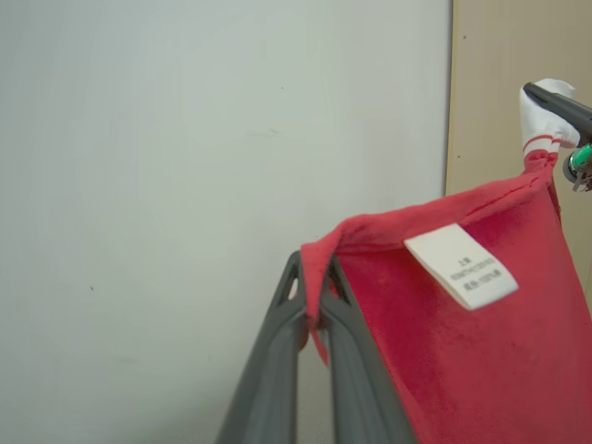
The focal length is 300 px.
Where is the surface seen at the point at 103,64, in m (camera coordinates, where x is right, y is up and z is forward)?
(-0.322, 0.264, 0.512)

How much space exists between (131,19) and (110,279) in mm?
460

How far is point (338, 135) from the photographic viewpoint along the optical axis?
0.90 metres

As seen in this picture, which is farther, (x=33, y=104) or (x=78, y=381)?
(x=78, y=381)

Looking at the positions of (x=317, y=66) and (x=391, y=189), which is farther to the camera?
(x=391, y=189)

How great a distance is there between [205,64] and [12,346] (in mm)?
607

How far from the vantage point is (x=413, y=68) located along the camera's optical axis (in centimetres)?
110.8

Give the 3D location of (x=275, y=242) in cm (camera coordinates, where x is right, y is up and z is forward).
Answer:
(-5.2, -5.5, 78.8)

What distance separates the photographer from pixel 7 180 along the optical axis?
452 millimetres

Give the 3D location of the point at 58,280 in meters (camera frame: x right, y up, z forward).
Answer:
(-0.400, -0.099, 0.504)

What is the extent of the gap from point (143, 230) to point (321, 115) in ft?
1.81

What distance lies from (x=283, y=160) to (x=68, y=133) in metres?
0.45

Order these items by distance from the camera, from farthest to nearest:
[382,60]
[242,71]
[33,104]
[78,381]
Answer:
1. [382,60]
2. [242,71]
3. [78,381]
4. [33,104]

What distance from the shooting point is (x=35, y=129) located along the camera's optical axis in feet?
1.53

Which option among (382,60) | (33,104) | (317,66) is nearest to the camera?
(33,104)

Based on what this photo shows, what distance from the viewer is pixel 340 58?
86.9 centimetres

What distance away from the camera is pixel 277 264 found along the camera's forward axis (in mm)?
796

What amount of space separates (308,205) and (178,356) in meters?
0.49

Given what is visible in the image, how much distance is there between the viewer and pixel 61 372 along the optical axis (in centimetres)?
51.0

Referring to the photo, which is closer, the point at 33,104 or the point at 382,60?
the point at 33,104

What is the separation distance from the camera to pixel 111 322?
1.832ft

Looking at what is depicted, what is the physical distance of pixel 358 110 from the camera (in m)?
0.95

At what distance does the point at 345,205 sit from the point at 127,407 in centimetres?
74.3
